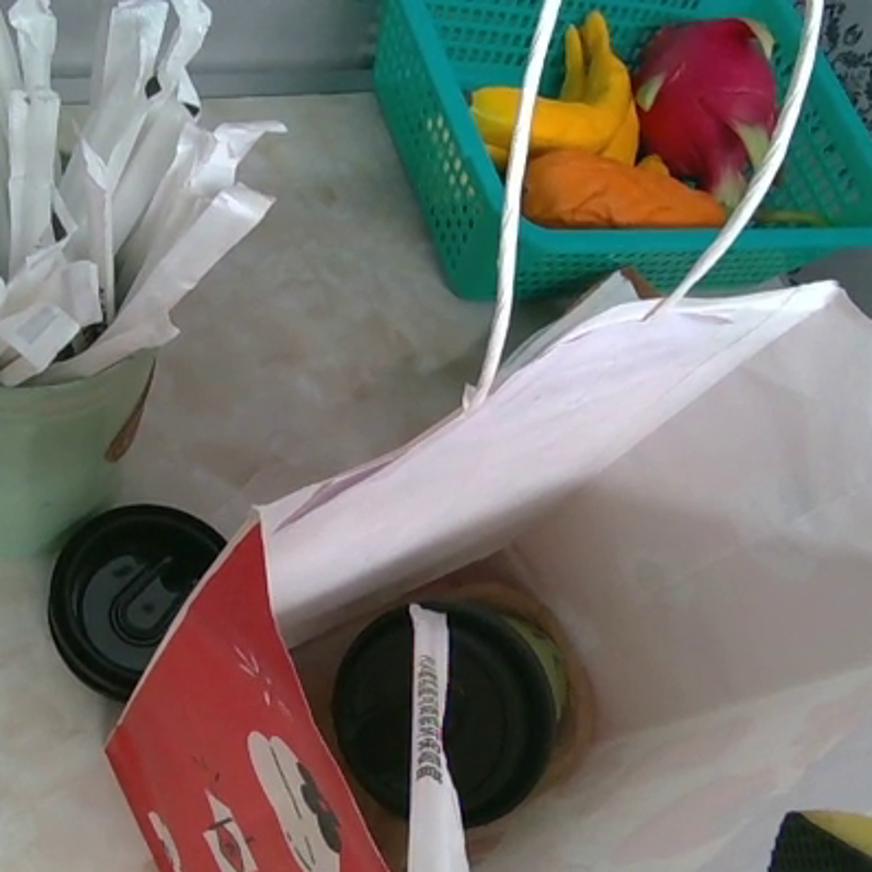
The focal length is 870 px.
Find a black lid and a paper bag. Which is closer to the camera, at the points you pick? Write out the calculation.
Black lid: pixel (132, 564), depth ≈ 40.4 cm
Paper bag: pixel (789, 579), depth ≈ 30.6 cm
Depths: 30.6 < 40.4
Answer: paper bag
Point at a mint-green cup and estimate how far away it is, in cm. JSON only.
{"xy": [1, 469], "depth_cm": 31.9}
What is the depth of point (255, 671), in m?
0.20
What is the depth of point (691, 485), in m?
0.33
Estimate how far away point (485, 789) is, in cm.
32.3
